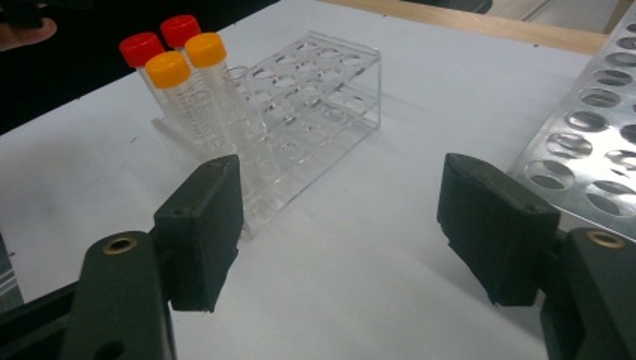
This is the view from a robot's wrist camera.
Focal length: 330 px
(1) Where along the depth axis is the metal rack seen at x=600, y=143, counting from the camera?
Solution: 154 mm.
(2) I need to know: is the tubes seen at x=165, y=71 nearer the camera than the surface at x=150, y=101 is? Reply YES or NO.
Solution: YES.
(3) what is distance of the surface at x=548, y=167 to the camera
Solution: 149 mm.
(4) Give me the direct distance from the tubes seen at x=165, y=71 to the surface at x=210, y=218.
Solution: 121 mm.
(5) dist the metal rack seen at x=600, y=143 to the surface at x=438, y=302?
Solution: 114 mm.
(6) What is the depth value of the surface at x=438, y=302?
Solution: 186 mm.
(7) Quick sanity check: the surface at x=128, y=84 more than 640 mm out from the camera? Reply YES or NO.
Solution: NO.
